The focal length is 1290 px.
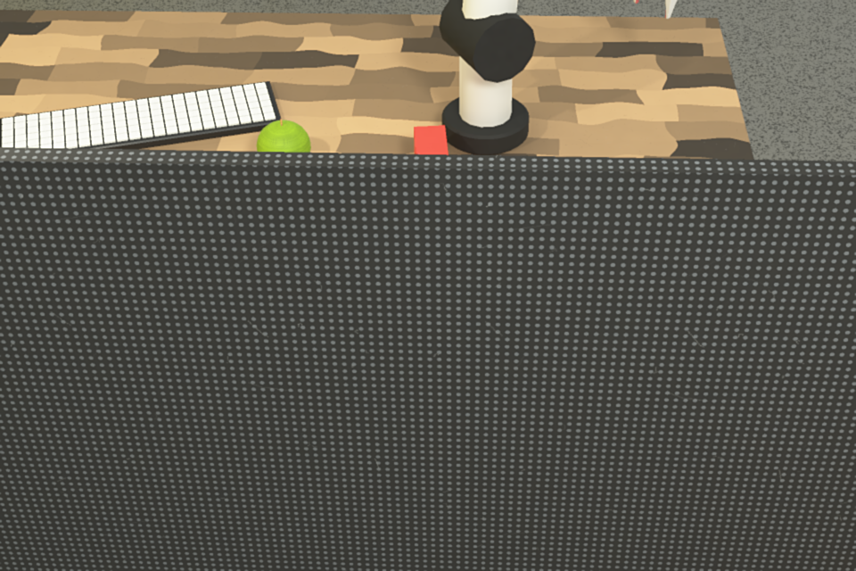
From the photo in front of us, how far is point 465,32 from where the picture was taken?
6.092ft

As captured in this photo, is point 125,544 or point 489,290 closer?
point 489,290

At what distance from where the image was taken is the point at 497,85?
191.3 centimetres

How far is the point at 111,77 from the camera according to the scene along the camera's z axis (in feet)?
7.074

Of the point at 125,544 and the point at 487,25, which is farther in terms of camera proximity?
the point at 487,25

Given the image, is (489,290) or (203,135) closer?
(489,290)

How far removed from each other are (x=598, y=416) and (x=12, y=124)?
3.970ft

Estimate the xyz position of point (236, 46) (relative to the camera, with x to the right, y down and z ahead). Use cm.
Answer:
(-33.0, -41.2, 223.0)

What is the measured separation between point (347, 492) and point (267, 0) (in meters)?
3.173

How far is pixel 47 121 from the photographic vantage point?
2019 millimetres

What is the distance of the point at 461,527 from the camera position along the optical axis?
4.270ft

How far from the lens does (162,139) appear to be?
198.3 centimetres

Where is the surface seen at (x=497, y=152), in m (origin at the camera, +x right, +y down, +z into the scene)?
(0.106, -0.202, 1.953)

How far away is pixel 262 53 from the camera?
7.257 feet

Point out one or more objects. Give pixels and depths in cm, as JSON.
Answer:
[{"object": "keyboard", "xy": [147, 120], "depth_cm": 201.7}]

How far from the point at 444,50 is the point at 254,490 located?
3.694 ft

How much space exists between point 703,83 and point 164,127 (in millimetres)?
870

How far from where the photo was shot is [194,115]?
2027 millimetres
